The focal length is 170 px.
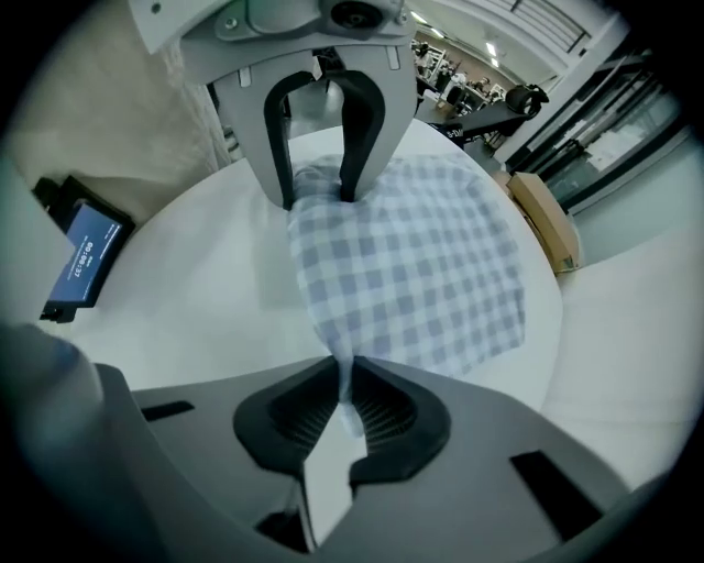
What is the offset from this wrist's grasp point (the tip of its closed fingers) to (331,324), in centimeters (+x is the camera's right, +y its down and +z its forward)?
(-0.4, -2.0, 0.4)

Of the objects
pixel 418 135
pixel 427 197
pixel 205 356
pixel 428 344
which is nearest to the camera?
pixel 205 356

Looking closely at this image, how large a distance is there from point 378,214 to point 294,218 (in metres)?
0.068

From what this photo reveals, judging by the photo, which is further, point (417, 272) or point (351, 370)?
point (417, 272)

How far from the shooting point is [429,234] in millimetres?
138

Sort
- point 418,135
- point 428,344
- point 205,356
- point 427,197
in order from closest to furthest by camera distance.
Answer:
point 205,356
point 428,344
point 427,197
point 418,135

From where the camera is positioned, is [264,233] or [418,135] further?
[418,135]

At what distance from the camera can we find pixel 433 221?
14.2 centimetres

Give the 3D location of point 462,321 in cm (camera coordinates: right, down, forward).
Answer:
(10.3, 4.1, 13.1)

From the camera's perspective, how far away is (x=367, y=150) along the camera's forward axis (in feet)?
0.302

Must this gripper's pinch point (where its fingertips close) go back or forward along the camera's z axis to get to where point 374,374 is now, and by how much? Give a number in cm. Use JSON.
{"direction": "back", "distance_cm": 2.4}

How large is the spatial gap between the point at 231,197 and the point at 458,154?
1.387 feet

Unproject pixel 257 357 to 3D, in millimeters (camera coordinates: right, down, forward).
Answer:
(-63, 56, 100)

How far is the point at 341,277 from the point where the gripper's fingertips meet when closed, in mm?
54

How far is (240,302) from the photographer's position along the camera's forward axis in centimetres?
11.1

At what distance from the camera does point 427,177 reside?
0.495 feet

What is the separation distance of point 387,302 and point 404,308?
0.048 ft

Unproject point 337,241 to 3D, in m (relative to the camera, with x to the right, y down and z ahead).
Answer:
(-0.008, -0.026, 0.121)

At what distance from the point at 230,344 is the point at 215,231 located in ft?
0.320

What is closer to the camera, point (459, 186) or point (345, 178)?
point (345, 178)

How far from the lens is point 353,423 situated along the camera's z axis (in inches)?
4.07

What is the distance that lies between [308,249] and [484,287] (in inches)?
6.58

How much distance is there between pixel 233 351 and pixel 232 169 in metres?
0.184

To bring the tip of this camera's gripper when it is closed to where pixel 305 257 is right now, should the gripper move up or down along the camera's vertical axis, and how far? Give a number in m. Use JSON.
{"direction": "up", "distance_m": 0.066}

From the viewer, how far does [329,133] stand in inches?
7.54

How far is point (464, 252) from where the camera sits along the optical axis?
142 mm

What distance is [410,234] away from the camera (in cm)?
13.5
